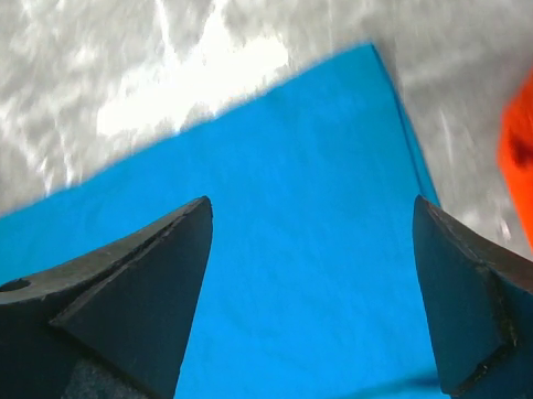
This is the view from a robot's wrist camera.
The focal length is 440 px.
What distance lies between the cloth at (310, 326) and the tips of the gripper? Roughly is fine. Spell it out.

Fourteen centimetres

